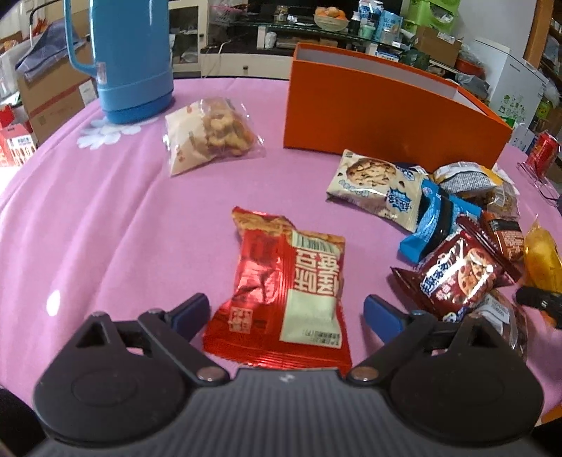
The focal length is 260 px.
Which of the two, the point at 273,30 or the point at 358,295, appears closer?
the point at 358,295

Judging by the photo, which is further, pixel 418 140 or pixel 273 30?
pixel 273 30

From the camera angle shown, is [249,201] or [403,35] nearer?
[249,201]

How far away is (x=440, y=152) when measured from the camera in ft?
0.87

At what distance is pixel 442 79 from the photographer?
33.0cm

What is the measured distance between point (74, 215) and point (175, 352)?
21.7 cm

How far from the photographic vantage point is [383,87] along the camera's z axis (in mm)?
215

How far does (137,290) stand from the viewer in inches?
5.98

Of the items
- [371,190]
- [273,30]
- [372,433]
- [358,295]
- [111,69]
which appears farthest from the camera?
[273,30]

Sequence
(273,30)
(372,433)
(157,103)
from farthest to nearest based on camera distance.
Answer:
1. (273,30)
2. (157,103)
3. (372,433)

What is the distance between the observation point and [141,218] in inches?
7.67

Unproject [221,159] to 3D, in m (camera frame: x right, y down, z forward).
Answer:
(-0.071, -0.076, 0.259)

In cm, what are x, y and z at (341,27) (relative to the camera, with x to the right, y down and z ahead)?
(30.8, -121.9, 118.0)

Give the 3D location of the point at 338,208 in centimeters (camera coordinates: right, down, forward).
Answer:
(4.2, -2.1, 22.6)

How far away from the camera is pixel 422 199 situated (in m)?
0.22

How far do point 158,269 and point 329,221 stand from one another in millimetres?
139

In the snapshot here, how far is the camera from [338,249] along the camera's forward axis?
0.16 m

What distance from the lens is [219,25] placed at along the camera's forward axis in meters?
1.22

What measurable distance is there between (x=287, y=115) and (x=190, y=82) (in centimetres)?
33.0

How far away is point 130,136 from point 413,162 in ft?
1.20

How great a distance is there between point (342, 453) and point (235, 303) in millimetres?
107

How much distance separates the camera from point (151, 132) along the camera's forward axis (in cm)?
29.4

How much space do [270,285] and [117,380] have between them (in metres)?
0.10
